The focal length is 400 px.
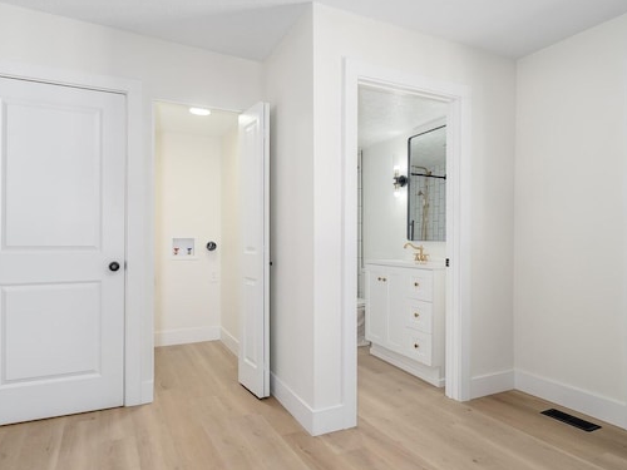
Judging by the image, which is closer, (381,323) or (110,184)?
(110,184)

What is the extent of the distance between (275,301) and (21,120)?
6.43 ft

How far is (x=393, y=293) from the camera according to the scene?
11.8 ft

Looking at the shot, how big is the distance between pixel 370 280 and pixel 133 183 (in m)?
2.32

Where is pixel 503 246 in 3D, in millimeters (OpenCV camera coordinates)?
(1435, 88, 3092)

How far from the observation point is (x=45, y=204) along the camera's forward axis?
8.10 feet

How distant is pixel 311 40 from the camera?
2367mm

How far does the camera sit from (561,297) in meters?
2.84

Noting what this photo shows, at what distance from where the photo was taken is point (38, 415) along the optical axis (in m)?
2.41

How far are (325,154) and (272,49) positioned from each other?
1.09m

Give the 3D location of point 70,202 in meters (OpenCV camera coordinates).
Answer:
(-1.55, -0.21, 2.53)

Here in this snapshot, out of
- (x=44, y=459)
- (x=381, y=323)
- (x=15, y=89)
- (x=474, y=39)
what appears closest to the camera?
(x=44, y=459)

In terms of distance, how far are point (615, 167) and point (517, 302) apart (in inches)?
44.9

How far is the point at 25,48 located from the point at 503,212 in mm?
3386

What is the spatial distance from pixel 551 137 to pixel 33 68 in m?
3.43

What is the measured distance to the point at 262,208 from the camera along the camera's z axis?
2.79m

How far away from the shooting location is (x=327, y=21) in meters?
2.40

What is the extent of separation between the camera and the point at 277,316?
112 inches

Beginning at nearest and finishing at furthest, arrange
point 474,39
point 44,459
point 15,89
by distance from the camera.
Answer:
point 44,459, point 15,89, point 474,39

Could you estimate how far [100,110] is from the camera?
2614mm

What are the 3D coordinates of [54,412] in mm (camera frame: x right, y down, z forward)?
(-1617, 1112, 2447)

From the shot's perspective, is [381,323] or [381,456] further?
[381,323]

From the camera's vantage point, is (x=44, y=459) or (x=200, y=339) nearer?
(x=44, y=459)
